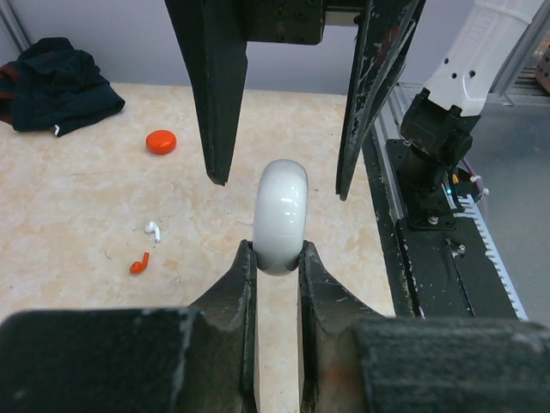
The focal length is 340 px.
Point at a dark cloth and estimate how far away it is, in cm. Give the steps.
Location: (54, 89)
Edge pixels: (10, 123), (95, 64)
Size in the image = √((95 − 10)² + (123 − 64)²) = 103 px
Physical size ≈ 19.4 cm
Depth = focal length × physical size ÷ size in the image = 340 × 19.4 ÷ 103 = 64.0 cm
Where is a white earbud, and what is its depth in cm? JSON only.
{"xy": [151, 227], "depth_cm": 45.0}
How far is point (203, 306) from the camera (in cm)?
8.2
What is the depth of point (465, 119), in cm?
41.1
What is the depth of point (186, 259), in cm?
43.1
